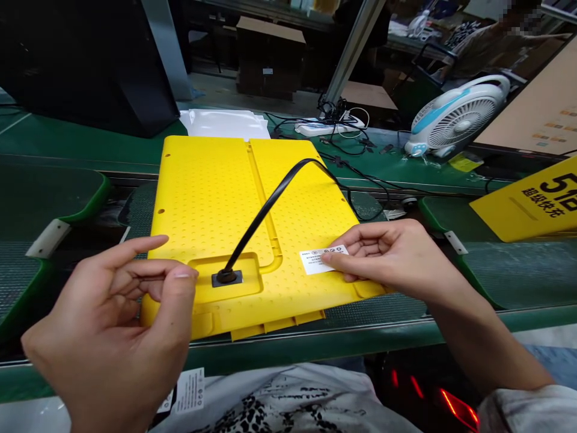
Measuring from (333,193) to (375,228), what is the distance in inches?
4.14

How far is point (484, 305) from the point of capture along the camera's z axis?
0.495 ft

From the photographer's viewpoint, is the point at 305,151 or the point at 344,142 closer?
the point at 305,151

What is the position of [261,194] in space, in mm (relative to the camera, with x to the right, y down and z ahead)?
(-33, -36, 238)

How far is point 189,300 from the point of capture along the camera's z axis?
0.124 meters

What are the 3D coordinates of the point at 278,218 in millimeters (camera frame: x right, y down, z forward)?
(-11, 3, 220)

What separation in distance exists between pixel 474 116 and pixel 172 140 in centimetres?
81.3

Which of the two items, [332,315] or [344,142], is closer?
[332,315]

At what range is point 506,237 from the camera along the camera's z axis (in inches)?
21.35

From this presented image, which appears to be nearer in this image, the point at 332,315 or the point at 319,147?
the point at 332,315

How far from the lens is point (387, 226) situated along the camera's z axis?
171 mm

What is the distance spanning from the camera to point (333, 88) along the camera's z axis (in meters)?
0.618

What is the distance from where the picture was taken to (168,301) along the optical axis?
119 mm

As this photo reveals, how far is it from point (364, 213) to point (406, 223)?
0.342m

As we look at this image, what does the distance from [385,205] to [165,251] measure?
0.768 metres

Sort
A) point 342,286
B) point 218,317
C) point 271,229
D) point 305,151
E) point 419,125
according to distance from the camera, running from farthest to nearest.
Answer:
point 419,125 → point 305,151 → point 271,229 → point 342,286 → point 218,317

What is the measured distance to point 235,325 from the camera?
0.152 meters

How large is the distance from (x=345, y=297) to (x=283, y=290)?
0.192ft

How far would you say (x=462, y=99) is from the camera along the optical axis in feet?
1.709

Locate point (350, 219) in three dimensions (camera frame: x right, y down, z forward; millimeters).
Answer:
(78, 4, 242)

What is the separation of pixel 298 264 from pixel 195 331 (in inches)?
4.04

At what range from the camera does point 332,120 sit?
641 millimetres

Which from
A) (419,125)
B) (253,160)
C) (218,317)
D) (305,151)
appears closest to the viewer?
(218,317)
